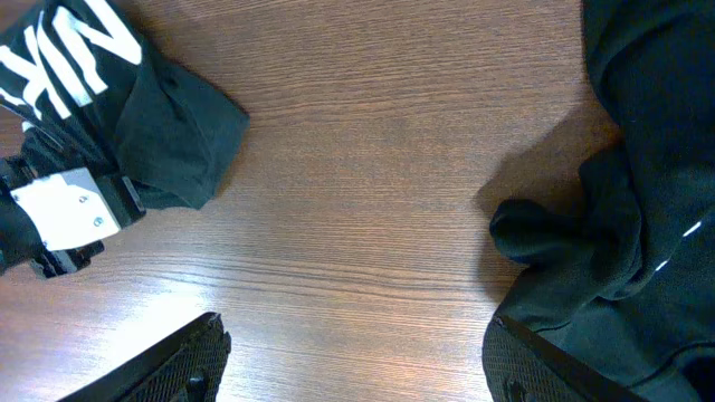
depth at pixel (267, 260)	37.3 centimeters
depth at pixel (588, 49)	26.7 centimeters
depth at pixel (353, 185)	33.6 centimeters
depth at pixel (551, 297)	24.4 centimeters
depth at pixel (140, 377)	6.0 centimeters
